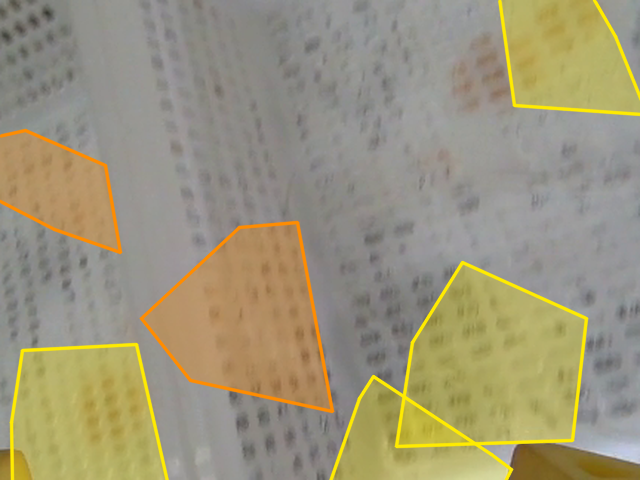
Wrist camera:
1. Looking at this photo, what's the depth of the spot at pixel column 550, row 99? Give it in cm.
28.4 centimeters
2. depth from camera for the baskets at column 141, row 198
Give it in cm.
22.4 centimeters
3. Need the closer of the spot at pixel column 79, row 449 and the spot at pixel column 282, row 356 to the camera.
The spot at pixel column 282, row 356
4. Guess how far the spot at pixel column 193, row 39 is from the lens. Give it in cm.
28.1 centimeters
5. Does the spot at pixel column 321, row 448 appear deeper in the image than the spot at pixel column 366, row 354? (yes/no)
No
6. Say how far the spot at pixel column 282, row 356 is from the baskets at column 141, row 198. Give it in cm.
9.0 centimeters
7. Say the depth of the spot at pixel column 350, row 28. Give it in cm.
31.9 centimeters
